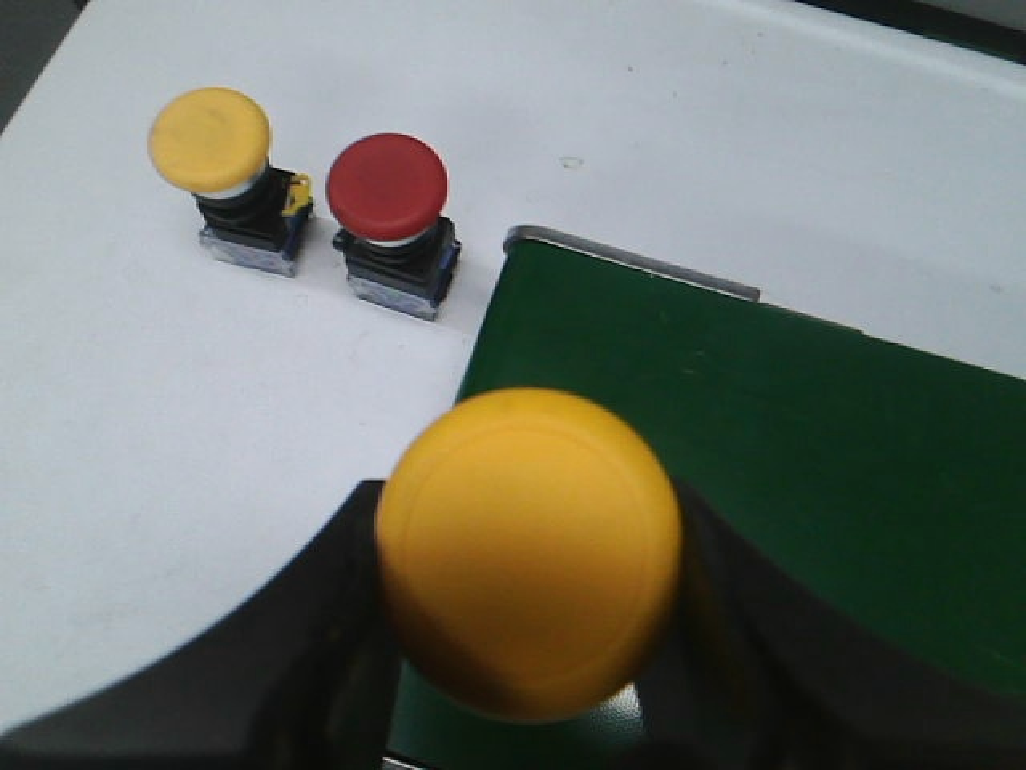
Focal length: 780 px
Q1. Does the yellow button at (212, 135) fit in 2cm of space side to side?
A1. No.

Q2. how wide would u say the red button at (387, 180) is
A2. About 3.7cm.

Q3. How far back from the lens is the yellow button at (212, 135)?
A3. About 25.2cm.

